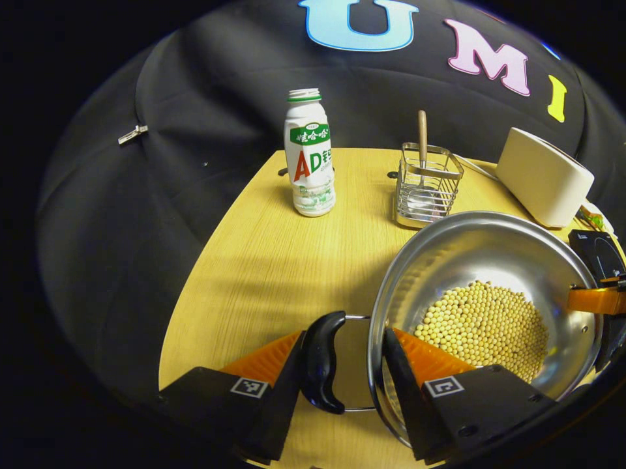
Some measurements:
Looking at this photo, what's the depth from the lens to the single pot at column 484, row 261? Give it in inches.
6.6

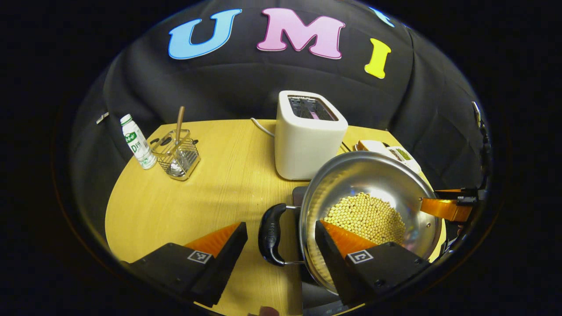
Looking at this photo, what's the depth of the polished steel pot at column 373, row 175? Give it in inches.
9.4

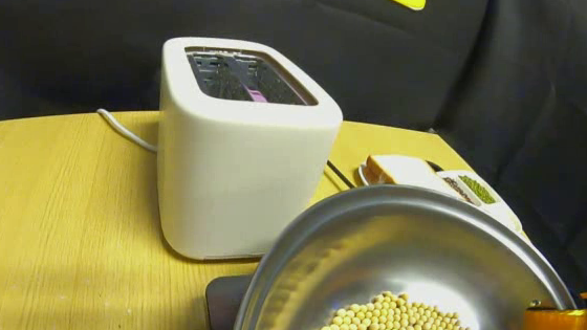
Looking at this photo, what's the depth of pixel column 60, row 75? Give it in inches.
18.8

